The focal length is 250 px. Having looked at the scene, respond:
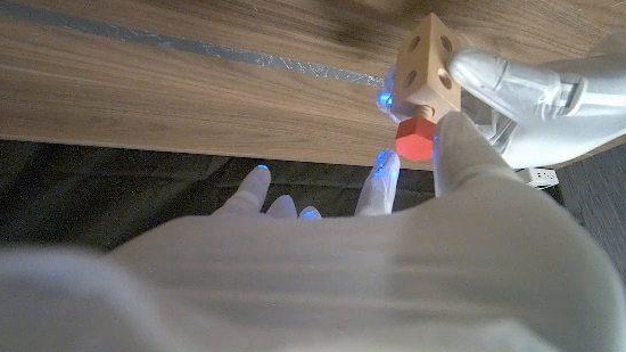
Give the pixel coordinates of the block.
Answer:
[427, 63]

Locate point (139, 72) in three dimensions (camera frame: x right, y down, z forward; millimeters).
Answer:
(-212, -117, 341)

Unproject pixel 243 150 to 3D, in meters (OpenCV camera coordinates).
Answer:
(-0.137, -0.044, 0.523)

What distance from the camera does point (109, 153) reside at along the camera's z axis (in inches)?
19.10

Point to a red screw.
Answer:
(416, 138)

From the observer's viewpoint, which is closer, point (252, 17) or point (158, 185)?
point (252, 17)

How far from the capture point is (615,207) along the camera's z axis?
132.7cm

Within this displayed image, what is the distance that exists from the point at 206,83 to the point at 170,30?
2.97 inches

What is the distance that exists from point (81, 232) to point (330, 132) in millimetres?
451

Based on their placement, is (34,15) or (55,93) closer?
(34,15)

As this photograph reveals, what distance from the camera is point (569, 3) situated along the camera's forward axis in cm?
28.0

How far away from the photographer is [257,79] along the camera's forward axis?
36.0 centimetres

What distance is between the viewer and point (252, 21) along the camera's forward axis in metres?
0.287

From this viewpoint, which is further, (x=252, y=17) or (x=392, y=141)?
(x=392, y=141)

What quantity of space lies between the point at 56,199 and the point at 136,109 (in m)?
0.211

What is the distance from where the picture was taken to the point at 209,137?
47.3 centimetres

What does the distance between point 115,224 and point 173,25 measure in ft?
1.143

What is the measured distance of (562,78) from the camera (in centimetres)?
15.7

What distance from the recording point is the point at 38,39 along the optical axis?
29.9cm
